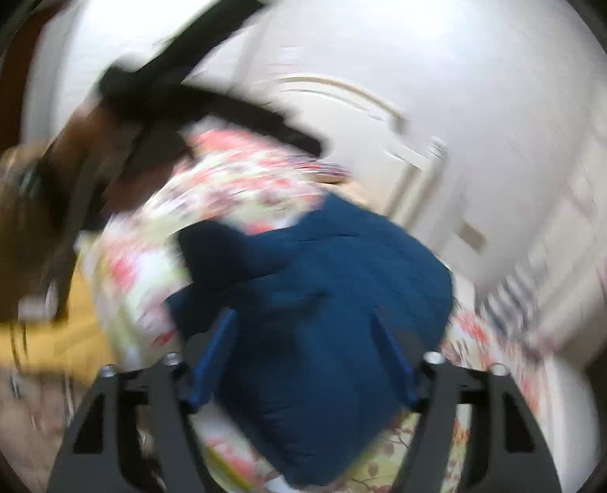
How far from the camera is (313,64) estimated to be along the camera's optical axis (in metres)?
1.36

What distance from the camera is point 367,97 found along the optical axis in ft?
3.81

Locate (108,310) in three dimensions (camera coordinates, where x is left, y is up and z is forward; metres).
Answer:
(0.230, -0.074, 0.209)

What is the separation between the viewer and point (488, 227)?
967mm

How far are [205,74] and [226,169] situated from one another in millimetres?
1862

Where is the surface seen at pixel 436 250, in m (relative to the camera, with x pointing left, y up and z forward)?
(-0.724, -0.018, 1.171)

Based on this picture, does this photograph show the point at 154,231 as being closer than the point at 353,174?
Yes

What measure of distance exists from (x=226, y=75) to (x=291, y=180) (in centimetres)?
196.4

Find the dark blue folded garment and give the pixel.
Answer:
(323, 286)

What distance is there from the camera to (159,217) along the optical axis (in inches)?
14.84

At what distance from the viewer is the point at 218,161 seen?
1.931 ft

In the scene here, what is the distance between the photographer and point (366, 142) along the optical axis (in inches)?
49.34

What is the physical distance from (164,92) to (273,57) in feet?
6.79

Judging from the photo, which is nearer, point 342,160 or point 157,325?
point 157,325

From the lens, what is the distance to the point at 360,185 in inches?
52.82

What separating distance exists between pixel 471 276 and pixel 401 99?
1.05 meters

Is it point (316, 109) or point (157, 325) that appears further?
point (316, 109)

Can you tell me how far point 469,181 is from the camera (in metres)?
0.99
